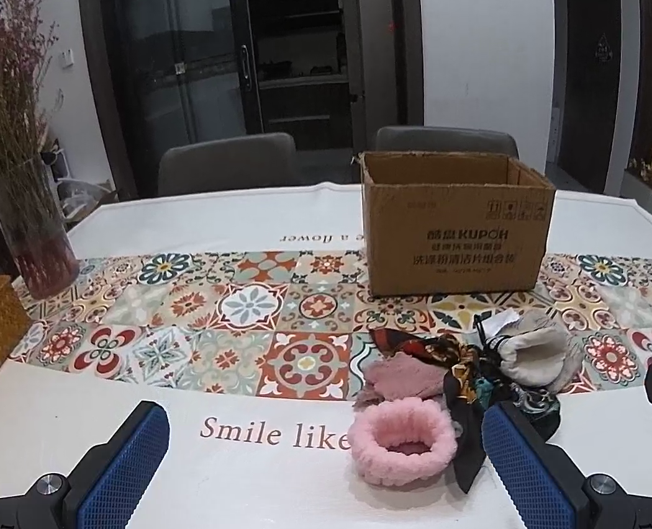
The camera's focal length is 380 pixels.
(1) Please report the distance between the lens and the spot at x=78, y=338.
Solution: 18.1 inches, roughly.
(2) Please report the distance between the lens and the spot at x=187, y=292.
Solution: 21.1 inches, roughly.
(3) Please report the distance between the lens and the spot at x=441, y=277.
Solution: 18.3 inches, roughly.
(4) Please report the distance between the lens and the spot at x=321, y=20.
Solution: 122.5 inches, roughly.
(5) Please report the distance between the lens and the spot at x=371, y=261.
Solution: 18.0 inches, roughly.
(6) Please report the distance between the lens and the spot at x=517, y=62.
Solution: 51.2 inches, roughly.
